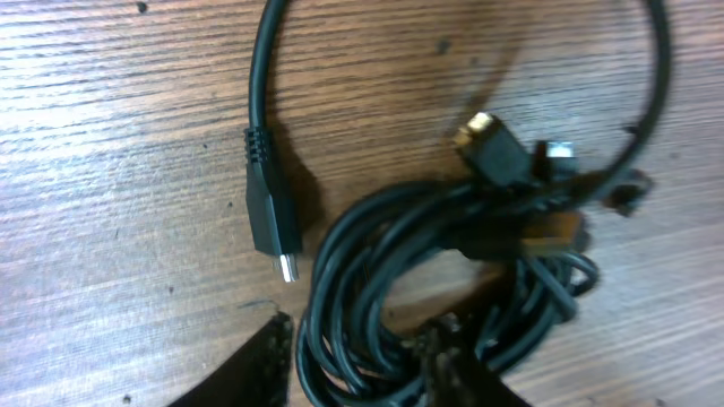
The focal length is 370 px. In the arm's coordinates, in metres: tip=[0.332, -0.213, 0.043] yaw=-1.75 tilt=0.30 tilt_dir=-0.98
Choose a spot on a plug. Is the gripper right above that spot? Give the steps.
Plug: pixel (269, 201)
Spot straight below the gripper: (336, 272)
Error right in the picture ≈ -0.022 m
Error up in the picture ≈ 0.027 m
Picture right, in the arm's axes = (cos(yaw), sin(yaw)) = (cos(-1.75), sin(-1.75)) = (-0.178, -0.984)
Picture up, in the arm's axes = (-sin(yaw), cos(yaw)) = (0.984, -0.178)
Move = error right · picture right + error up · picture up = -0.022 · (-0.178, -0.984) + 0.027 · (0.984, -0.178) = (0.030, 0.017) m
Goal = tip + move = (0.332, -0.213) + (0.030, 0.017) = (0.362, -0.196) m
Length of the move = √(0.030² + 0.017²) = 0.034 m
Lined up (within 0.02 m)? 0.034 ≥ 0.02, so no
